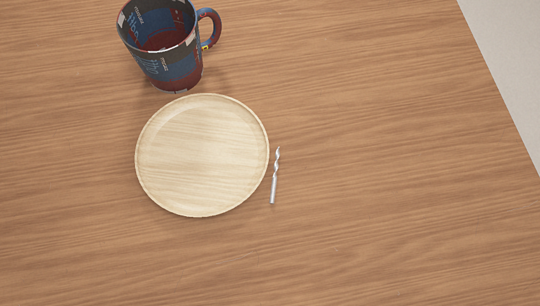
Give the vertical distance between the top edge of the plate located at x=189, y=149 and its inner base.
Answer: ~10 mm.
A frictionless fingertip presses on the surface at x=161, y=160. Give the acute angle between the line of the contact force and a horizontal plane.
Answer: ~90°.
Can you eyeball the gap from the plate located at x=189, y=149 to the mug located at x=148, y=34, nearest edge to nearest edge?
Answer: ~13 mm.
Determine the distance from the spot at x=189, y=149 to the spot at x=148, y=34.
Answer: ~149 mm.
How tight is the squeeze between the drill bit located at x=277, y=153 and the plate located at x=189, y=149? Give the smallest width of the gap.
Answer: ~9 mm.
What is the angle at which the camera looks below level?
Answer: ~68°.
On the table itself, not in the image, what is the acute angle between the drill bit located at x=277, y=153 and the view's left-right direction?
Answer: ~83°.
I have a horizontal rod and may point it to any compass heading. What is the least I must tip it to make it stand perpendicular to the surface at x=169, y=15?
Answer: ~4°.
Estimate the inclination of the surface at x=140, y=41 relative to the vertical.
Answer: ~4°.
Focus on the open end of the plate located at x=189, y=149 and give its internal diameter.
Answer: ~145 mm.
